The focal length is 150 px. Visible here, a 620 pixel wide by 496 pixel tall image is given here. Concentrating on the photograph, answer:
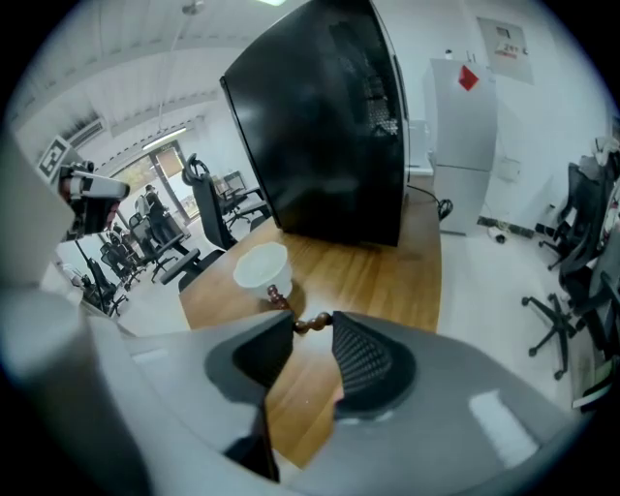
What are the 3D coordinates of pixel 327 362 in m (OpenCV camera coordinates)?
(0.025, 0.170, 0.172)

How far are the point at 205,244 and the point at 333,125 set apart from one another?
326.7 cm

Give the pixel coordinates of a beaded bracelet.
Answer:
[300,326]

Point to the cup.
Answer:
(262, 267)

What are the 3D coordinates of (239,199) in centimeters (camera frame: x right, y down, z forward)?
(-131.3, -81.5, 248.9)

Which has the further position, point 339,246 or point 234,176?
point 234,176

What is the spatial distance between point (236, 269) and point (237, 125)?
352mm

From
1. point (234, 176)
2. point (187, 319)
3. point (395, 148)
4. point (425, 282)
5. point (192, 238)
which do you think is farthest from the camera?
point (234, 176)

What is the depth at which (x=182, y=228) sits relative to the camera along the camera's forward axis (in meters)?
3.198

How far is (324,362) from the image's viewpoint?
6.81 inches

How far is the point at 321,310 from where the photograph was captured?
0.793 feet

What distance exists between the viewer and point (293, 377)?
164 millimetres

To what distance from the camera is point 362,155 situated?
0.667 feet

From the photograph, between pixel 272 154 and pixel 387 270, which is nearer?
pixel 387 270

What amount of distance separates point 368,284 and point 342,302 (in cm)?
6.1

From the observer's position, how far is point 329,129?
201mm

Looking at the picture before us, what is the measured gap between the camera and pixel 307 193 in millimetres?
319

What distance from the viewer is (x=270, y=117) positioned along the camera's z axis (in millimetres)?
234

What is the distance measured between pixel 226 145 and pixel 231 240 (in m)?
3.733
